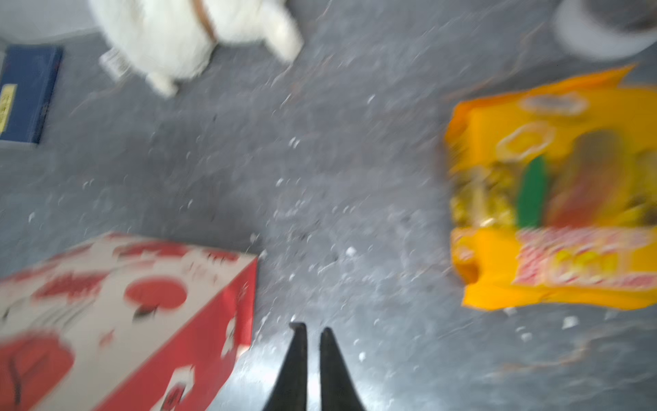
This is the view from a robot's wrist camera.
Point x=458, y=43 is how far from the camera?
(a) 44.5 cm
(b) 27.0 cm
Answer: b
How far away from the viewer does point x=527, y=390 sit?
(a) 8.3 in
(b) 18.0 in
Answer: a
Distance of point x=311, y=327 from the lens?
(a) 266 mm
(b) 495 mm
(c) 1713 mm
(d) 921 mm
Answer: a
